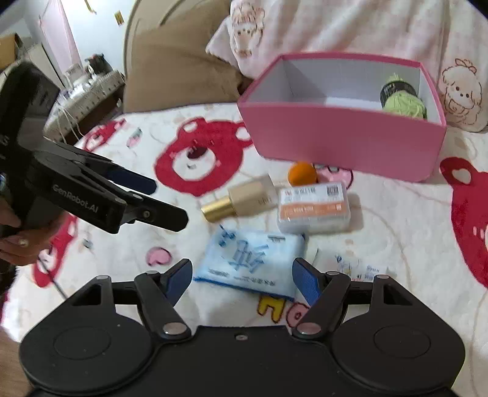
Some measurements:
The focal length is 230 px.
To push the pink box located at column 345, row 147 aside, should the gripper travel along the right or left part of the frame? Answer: Right.
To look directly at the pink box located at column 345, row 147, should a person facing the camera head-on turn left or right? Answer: Left.
